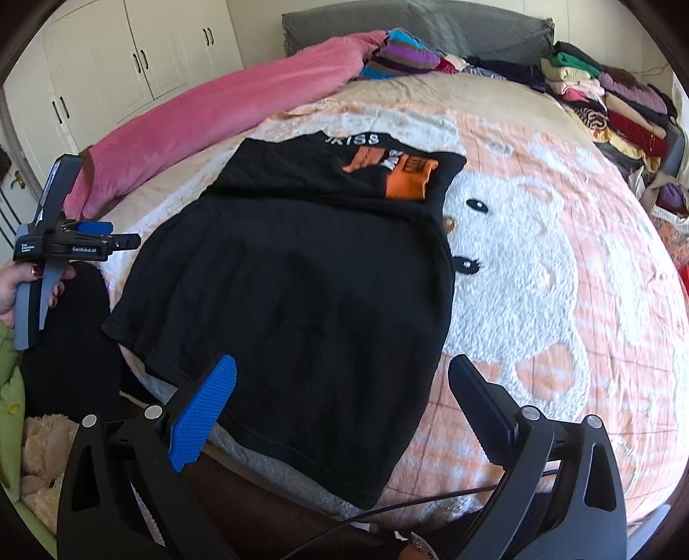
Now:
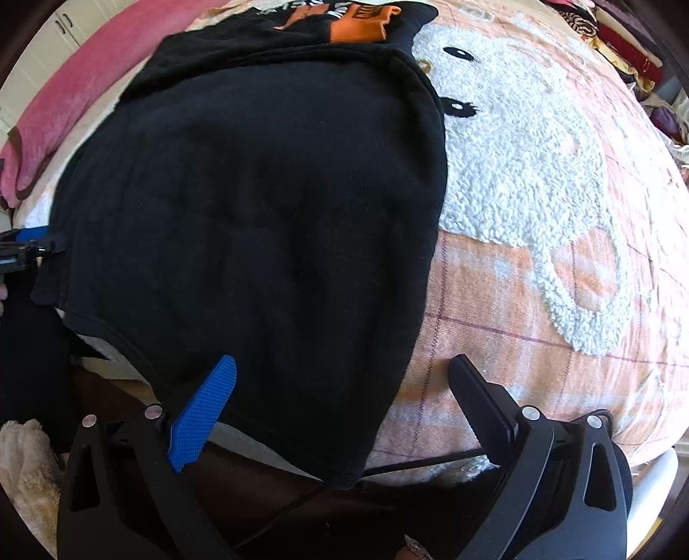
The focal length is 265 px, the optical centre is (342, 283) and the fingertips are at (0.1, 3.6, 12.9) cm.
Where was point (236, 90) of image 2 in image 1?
[317, 230]
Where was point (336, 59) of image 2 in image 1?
[389, 215]
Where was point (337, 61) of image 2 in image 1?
[390, 217]
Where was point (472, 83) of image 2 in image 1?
[482, 238]
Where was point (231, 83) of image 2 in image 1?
[312, 221]
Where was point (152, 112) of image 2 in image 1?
[244, 221]
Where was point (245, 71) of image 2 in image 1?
[321, 210]
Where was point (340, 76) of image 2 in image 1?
[391, 233]
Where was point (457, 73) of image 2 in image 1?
[473, 229]
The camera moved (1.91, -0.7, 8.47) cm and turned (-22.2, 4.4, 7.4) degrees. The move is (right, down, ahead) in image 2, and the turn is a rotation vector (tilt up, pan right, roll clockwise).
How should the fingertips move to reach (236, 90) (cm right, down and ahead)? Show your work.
Match in image 1: (317, 230)
Lens distortion: too large to triangulate
Depth by eye ≈ 14.5 cm
Right of the camera ≈ -7.8 cm
Down from the camera ≈ -14.2 cm
Offset = (right, down, depth) − fingertips = (-7.8, -14.2, 14.5) − (0.1, 3.6, 12.9) = (-7.9, -17.8, 1.6) cm
Between the fingers? no
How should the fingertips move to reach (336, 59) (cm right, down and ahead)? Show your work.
Match in image 1: (389, 215)
Lens distortion: too large to triangulate
Depth by eye ≈ 14.8 cm
Right of the camera ≈ -0.4 cm
Down from the camera ≈ -17.1 cm
Offset = (right, down, depth) − fingertips = (-0.4, -17.1, 14.8) − (0.1, 3.6, 12.9) = (-0.5, -20.7, 1.9) cm
Between the fingers? no
